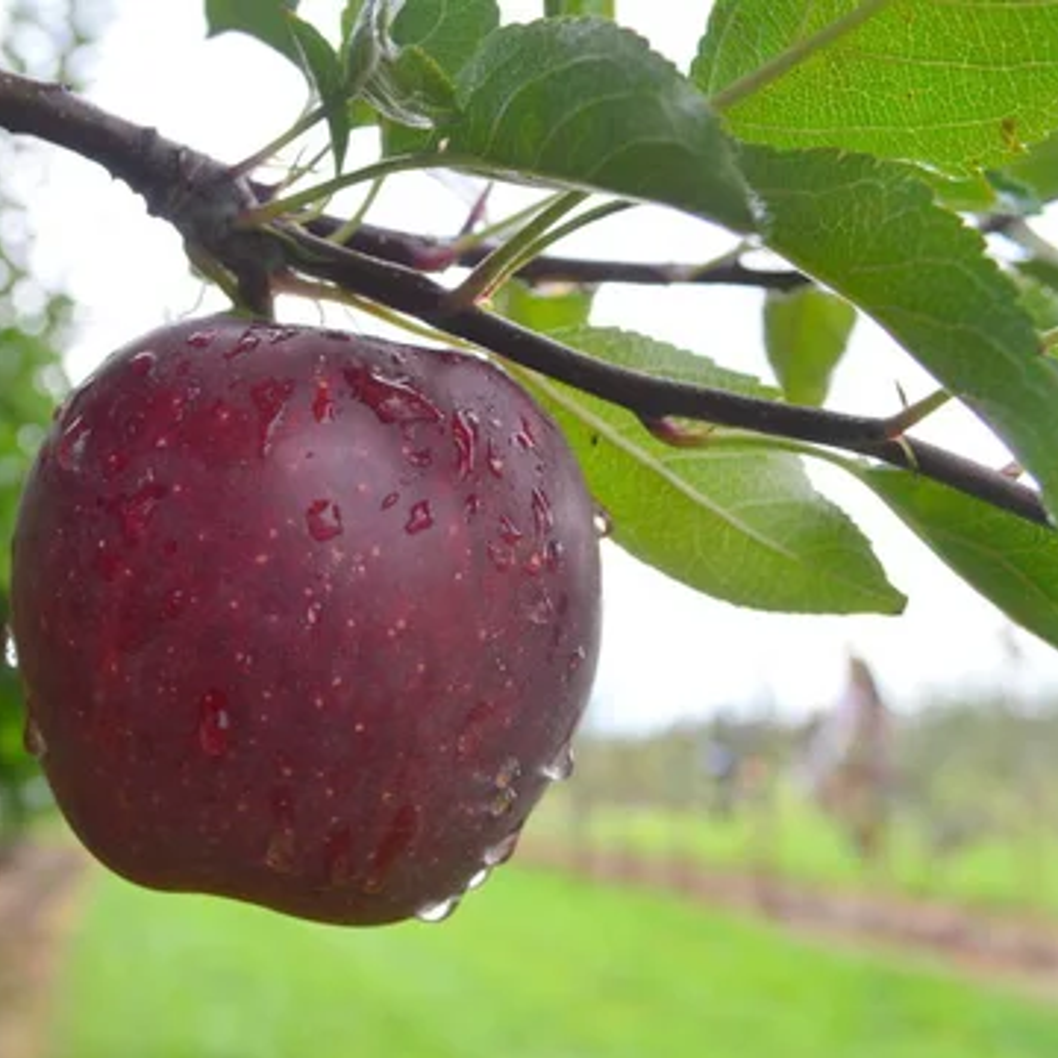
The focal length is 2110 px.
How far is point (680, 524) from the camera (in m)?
0.309
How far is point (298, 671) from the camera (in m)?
0.271
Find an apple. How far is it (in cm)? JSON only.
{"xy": [301, 618], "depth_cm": 27.0}
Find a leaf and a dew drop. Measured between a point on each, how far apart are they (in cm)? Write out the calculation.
Leaf: at (985, 365), depth ≈ 22.6 cm
Dew drop: at (389, 398), depth ≈ 27.8 cm
Gap in the image plane ≈ 6.3 cm
Depth gap = 27.8 - 22.6 = 5.2 cm
Total distance = √(gap in the image plane² + depth gap²) = √(6.3² + 5.2²) = 8.2 cm
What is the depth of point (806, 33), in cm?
26.1
